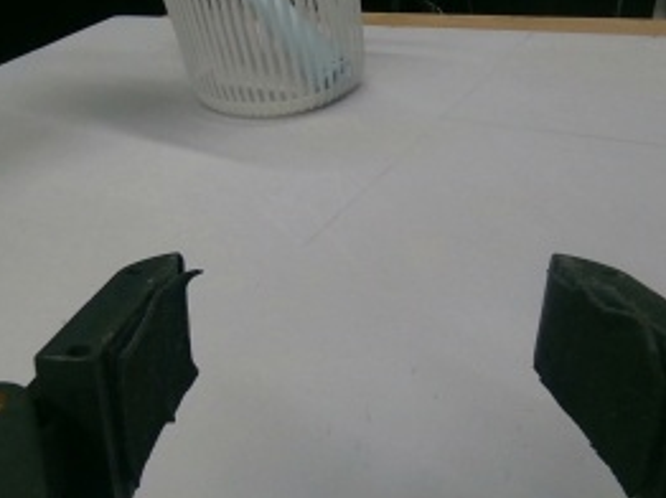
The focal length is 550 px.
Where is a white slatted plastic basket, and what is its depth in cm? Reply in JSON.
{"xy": [265, 24], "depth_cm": 31.1}
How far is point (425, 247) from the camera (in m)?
0.23
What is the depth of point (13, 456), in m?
0.06
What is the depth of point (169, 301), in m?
0.09
